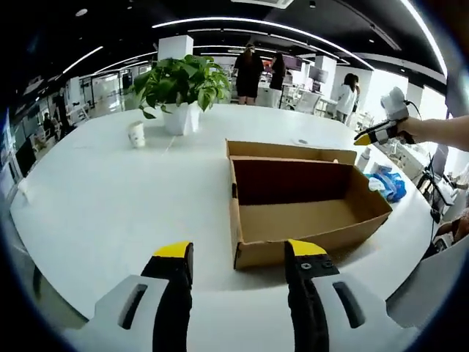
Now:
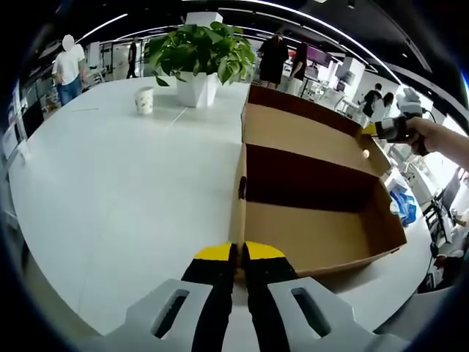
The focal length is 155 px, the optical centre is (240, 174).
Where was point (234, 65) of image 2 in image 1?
[210, 91]
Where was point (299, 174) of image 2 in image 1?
[277, 175]
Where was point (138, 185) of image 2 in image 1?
[147, 207]
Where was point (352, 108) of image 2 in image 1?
[331, 104]
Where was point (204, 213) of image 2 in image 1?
[206, 220]
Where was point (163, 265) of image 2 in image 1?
hidden
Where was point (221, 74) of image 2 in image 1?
[201, 102]
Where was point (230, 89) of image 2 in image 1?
[211, 112]
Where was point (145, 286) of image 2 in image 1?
hidden
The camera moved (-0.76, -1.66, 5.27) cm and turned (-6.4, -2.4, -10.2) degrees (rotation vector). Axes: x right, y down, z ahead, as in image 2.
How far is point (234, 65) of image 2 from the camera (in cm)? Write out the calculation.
In image 1: (210, 91)
Lens distortion: too large to triangulate
Depth by eye ≈ 38.7 cm
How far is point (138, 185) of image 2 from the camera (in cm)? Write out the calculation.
In image 1: (147, 207)
Lens distortion: too large to triangulate
Depth by eye ≈ 22.5 cm
